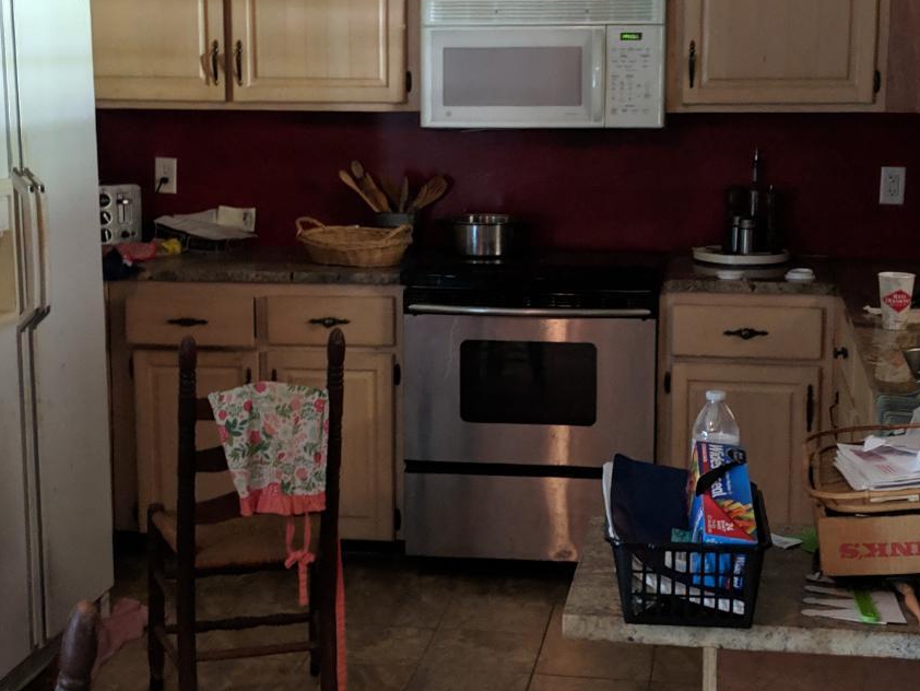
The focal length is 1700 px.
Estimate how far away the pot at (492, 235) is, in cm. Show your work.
Edge pixels: (452, 238), (524, 238)
Real span ≈ 23.0 cm
Span in the image = 524 - 452 = 72 px
Distance = focal length * real span / span in the image = 1700 * 23.0 / 72 = 543.1 cm
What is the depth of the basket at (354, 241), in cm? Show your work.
Edge pixels: (296, 237), (412, 243)
Real span ≈ 36.0 cm
Span in the image = sqrt((412 - 296)^2 + (243 - 237)^2) = 116 px
Distance = focal length * real span / span in the image = 1700 * 36.0 / 116 = 527.6 cm
